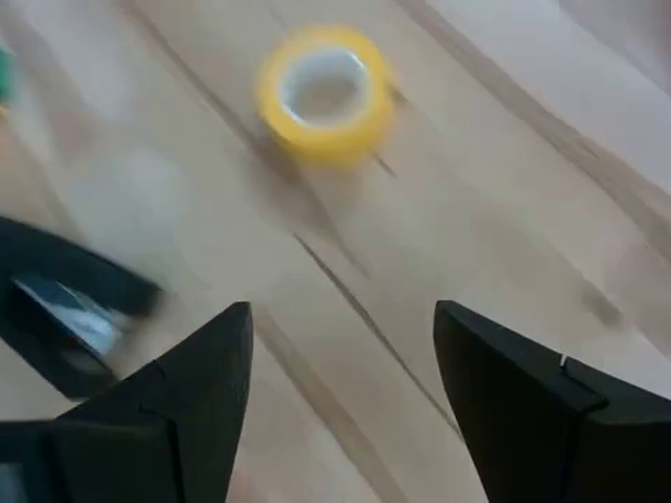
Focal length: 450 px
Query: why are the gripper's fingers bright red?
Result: they aren't red, they're black
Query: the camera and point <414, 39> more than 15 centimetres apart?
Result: Yes.
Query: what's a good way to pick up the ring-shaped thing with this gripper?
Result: close the fingers around its outer sides
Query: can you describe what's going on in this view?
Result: a gripper with two dark fingers is held open over a light wooden surface with visible grain lines. a yellow roll that looks like tape sits near the top, and a blurry black object is at the left. a bit of green also shows at the upper left edge.
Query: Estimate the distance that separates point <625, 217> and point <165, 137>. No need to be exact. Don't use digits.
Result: Twenty-three centimetres.
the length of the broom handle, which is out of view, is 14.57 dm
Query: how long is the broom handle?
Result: 14.57 dm
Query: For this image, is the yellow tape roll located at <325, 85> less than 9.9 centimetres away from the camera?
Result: No.
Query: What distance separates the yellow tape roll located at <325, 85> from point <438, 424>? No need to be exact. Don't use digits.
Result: Eighteen centimetres.
